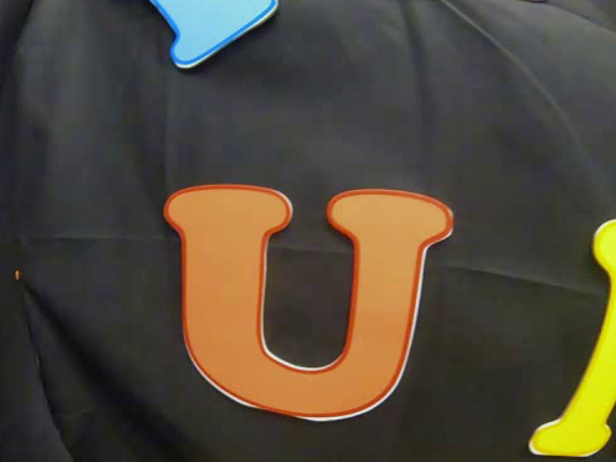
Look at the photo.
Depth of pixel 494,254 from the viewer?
14.4 inches
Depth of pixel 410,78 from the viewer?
15.5 inches
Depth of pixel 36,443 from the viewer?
18.6 inches
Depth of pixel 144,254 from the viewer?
17.8 inches
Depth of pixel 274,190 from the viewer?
16.5 inches
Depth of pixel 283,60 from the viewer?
16.7 inches
